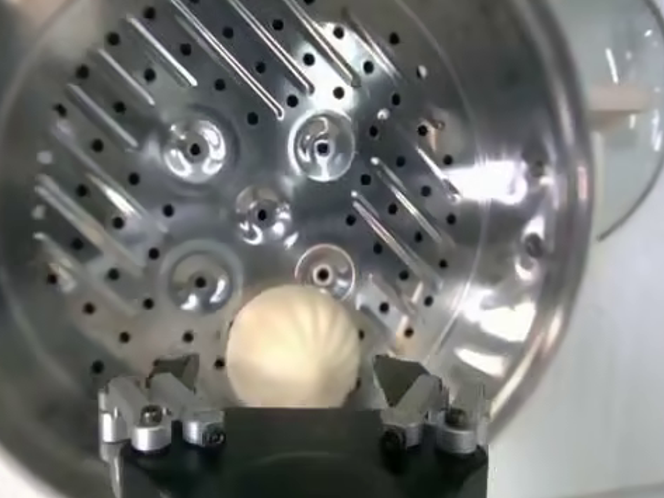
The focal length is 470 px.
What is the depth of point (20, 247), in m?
0.237
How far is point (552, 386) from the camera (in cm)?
49.3
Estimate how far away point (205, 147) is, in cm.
25.3
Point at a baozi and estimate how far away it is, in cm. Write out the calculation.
Pixel: (295, 340)
Edges: (226, 346), (361, 346)
Size in pixels = 361 - 226 = 135 px
True size ≈ 7.3 cm
Distance from the camera = focal length * true size / size in pixels = 470 * 7.3 / 135 = 25.4 cm
